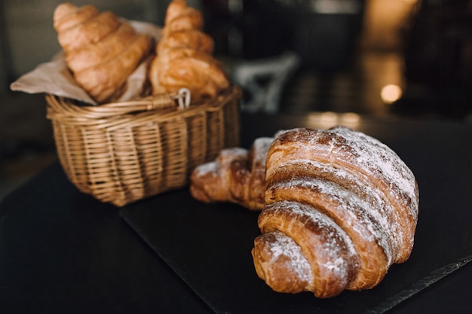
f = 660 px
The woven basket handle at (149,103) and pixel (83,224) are 16.6 cm apart.
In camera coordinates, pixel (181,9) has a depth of 89.7 cm.
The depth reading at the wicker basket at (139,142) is 80.2 cm.
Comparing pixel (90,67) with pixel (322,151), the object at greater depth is pixel (90,67).
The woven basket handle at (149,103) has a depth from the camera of 78.8 cm.
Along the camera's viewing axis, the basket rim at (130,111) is 77.9 cm out.
